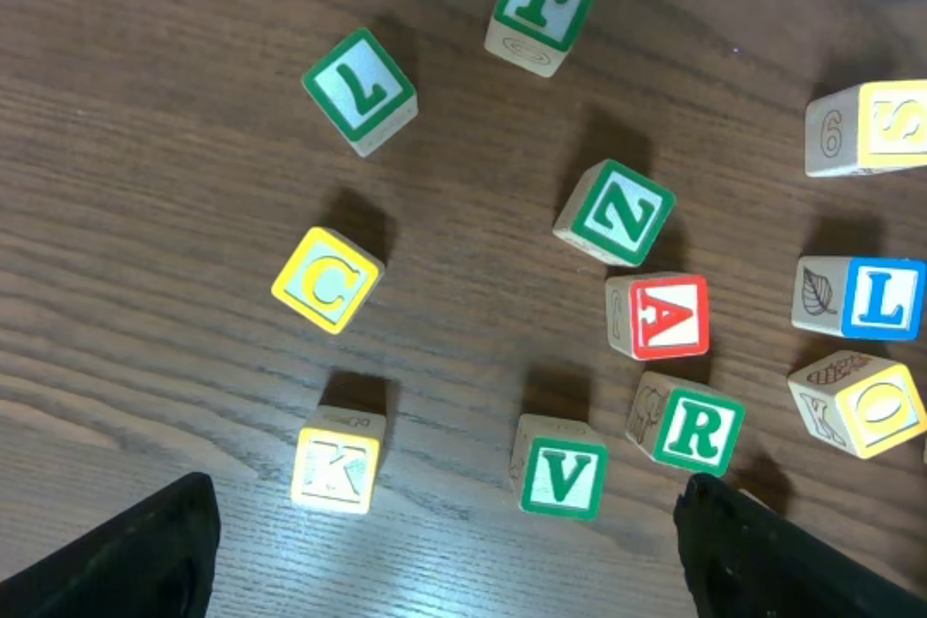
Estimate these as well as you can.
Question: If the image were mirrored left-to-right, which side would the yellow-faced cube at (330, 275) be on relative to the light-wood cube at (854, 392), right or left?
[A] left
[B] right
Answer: B

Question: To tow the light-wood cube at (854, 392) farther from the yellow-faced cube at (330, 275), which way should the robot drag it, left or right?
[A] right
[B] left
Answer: A

